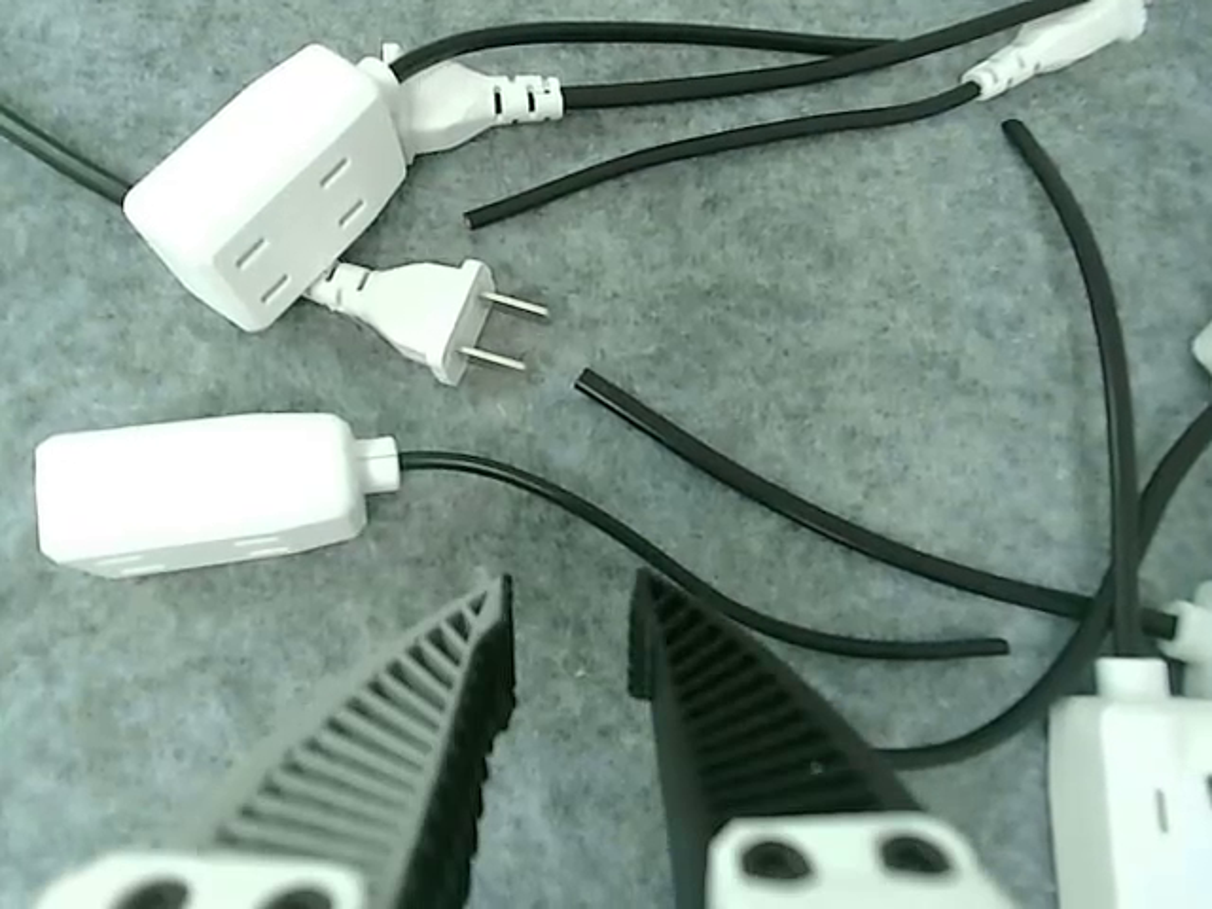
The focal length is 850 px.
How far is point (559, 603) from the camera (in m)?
0.172
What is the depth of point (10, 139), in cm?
18.5
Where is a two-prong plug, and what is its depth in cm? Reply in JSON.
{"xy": [430, 307], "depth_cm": 17.3}
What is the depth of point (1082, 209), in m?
0.211
